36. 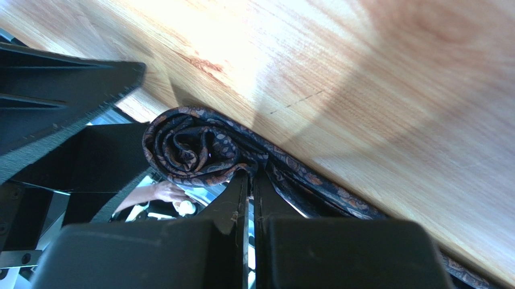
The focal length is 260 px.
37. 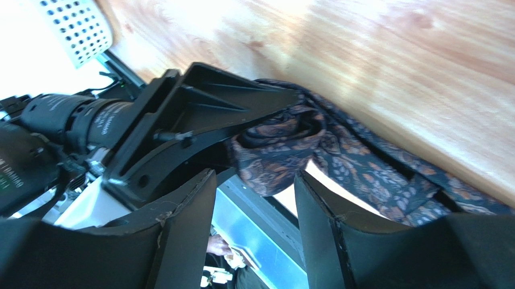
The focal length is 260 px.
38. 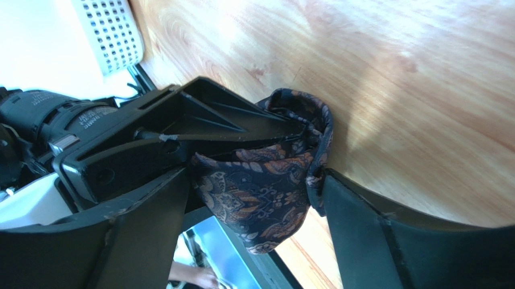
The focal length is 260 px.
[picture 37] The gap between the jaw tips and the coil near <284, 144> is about 0.03 m.
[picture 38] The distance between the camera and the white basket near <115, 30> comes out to 0.41 m.
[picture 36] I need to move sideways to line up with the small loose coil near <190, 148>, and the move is 0.03 m to the left.
